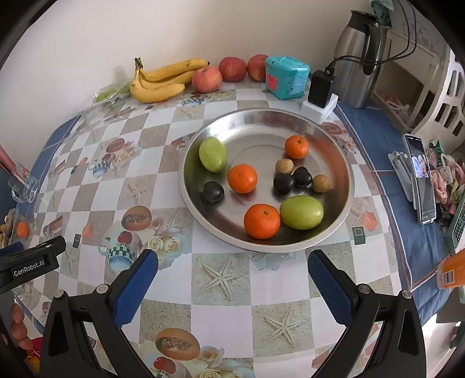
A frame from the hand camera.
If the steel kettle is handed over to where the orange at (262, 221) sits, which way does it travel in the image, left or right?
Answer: Left
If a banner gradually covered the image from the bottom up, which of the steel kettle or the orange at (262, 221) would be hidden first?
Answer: The orange
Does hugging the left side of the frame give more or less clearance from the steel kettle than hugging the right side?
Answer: More
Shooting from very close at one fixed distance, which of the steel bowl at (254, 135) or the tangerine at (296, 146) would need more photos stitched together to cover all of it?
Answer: The steel bowl
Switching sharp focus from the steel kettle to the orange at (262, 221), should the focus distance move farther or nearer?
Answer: Nearer
